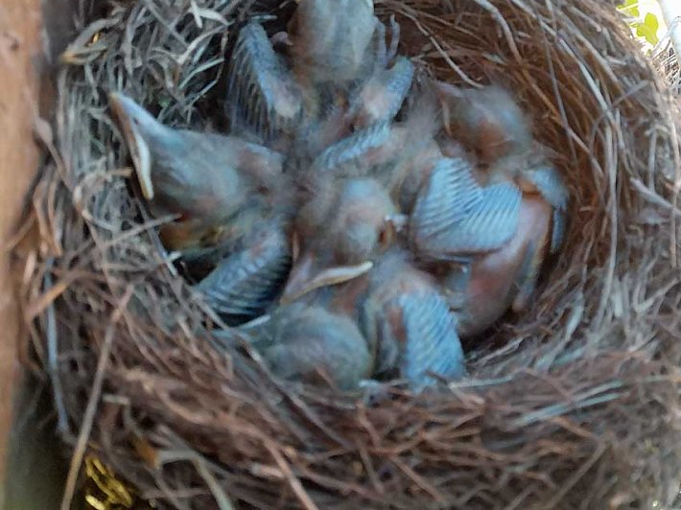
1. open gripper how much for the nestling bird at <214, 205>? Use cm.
3.8 centimeters
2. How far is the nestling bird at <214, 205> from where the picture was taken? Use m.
0.269 meters
